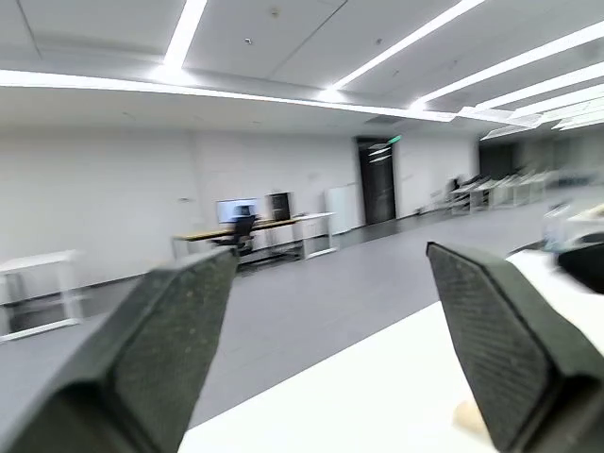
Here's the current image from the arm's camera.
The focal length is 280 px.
Okay, the surface at (456, 342) versus the surface at (86, 352): which one's closer to the camera?
The surface at (86, 352) is nearer.
Which is closer: the surface at (451, 250), the surface at (148, 295)?
That's the surface at (148, 295).
What distance is the surface at (228, 267) from the camera at in centimetres?
9.0 cm from the camera.
Is the camera more than 13 cm away from the surface at (463, 350)? Write 1 for yes and 0 for no.
0
What depth would a depth sensor at the camera report for the surface at (174, 389) in centimetres?
The depth is 6.3 cm.
Let me check the distance from the surface at (456, 342) to the surface at (174, 389). [centimetres]
Close to 7.3 cm.
